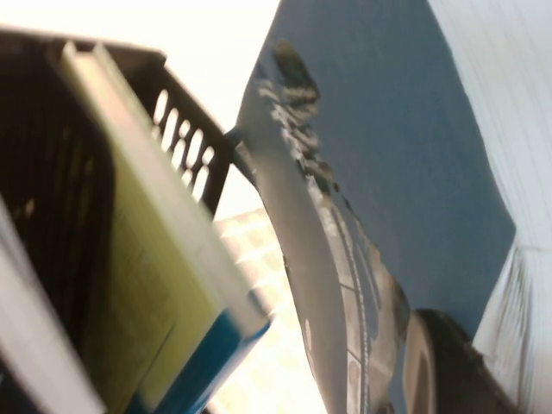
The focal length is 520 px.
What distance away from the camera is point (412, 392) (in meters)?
0.108

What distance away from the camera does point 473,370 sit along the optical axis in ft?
0.273

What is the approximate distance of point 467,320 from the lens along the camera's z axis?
4.16 inches
